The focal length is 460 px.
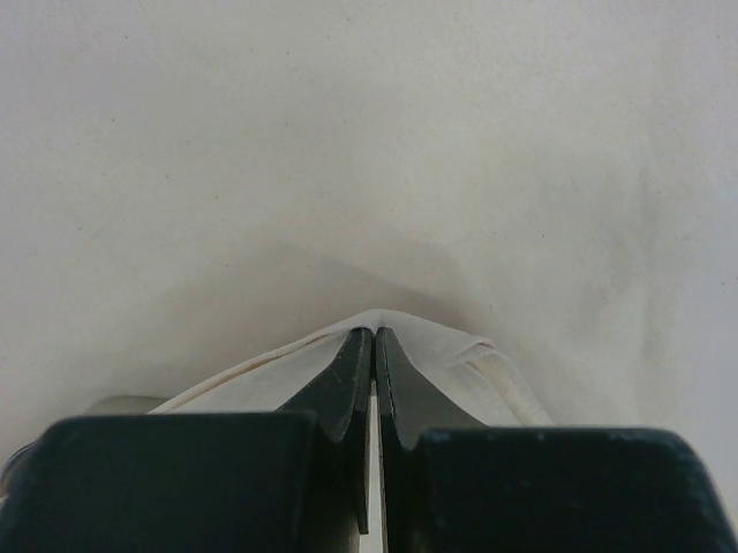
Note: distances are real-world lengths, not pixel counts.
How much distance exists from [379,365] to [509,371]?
13.0cm

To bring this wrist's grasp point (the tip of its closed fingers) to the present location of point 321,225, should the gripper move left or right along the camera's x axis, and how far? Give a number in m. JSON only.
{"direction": "left", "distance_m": 0.024}

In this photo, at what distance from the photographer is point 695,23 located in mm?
186

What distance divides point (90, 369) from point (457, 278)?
0.18 meters

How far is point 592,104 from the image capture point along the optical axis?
193 millimetres

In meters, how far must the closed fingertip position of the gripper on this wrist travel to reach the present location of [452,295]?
0.08

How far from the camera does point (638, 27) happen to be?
185 millimetres

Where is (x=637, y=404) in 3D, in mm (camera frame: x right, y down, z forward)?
(136, 64, 235)

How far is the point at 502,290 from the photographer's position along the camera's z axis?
0.21m

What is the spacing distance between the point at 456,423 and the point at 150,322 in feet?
0.70

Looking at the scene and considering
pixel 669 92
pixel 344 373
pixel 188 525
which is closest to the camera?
pixel 188 525

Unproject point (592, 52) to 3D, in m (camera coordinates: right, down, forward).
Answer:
(0.089, -0.097, 0.187)

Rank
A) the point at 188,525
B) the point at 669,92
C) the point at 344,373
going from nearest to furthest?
the point at 188,525 < the point at 344,373 < the point at 669,92

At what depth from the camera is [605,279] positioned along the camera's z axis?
0.707 feet

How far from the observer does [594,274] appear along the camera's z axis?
0.704ft

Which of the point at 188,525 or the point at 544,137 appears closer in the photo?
the point at 188,525

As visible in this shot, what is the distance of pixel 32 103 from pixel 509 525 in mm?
236

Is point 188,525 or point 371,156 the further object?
point 371,156

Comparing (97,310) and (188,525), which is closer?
(188,525)

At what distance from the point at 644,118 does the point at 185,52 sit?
0.643 feet

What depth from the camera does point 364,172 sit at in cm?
19.8

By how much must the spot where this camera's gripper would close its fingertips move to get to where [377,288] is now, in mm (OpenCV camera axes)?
(1, -16, 63)

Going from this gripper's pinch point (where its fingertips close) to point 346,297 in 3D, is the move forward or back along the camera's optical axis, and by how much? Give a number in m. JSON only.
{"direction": "forward", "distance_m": 0.063}

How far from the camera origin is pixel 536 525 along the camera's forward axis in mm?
29

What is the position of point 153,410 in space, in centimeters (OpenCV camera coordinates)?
(-10.8, 6.1, 21.6)

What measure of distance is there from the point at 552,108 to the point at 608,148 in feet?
0.10

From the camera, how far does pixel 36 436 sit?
0.747 feet
